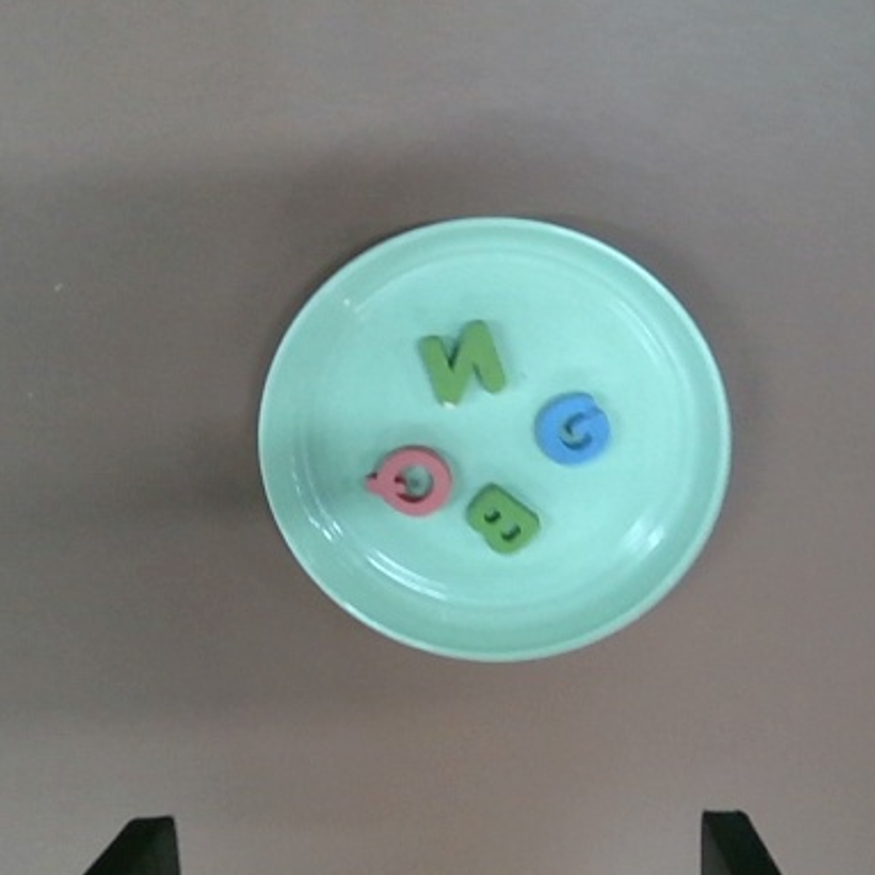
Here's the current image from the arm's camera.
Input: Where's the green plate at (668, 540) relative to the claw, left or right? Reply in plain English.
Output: Easy: right.
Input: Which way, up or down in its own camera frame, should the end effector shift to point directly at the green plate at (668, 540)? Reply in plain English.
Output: Should be up.
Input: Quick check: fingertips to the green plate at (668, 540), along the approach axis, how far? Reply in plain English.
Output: 237 mm ahead.
